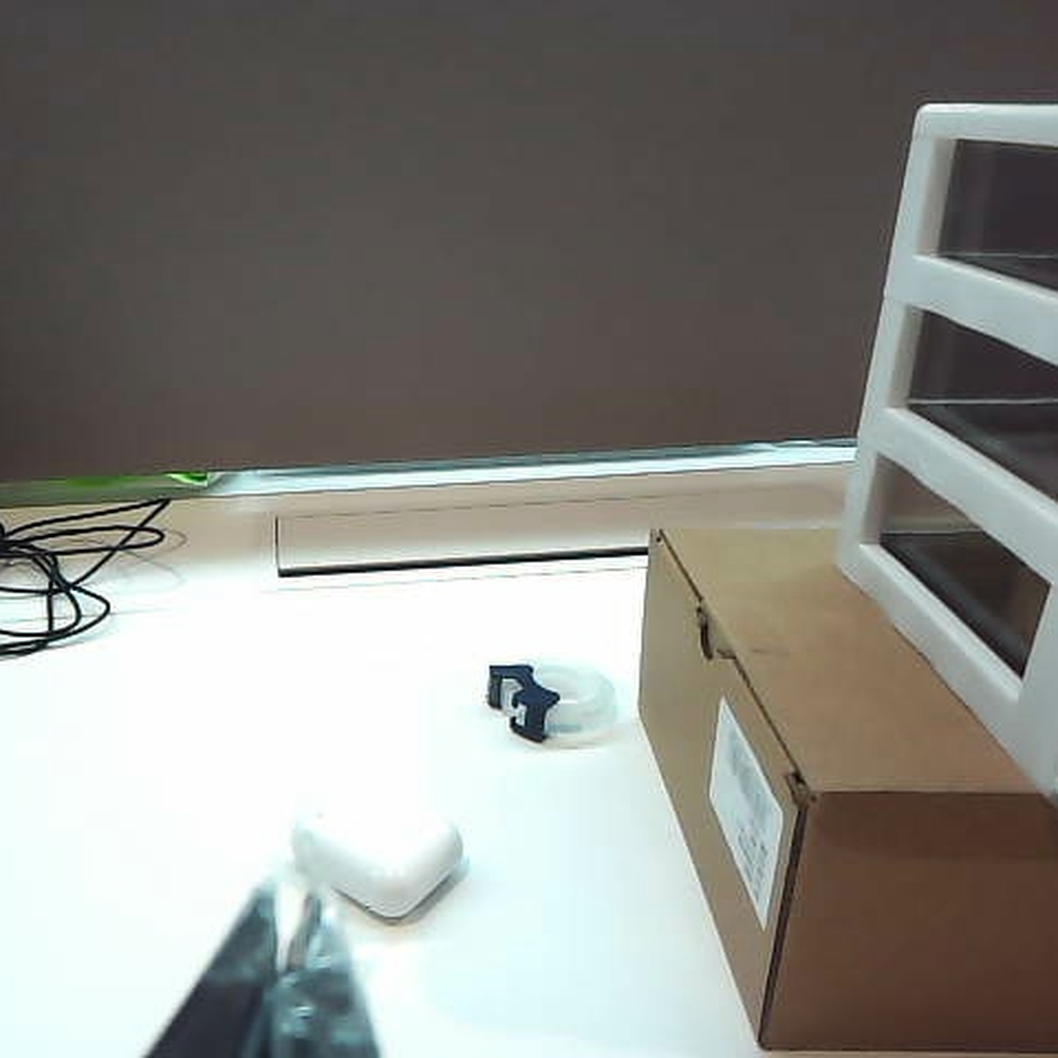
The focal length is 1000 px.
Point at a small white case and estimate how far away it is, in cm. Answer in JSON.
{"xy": [382, 854], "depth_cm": 33.1}
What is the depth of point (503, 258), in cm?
65.7
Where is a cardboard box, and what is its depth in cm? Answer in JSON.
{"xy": [882, 860], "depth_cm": 25.9}
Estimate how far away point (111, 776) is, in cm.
40.4
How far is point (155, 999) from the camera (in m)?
0.305
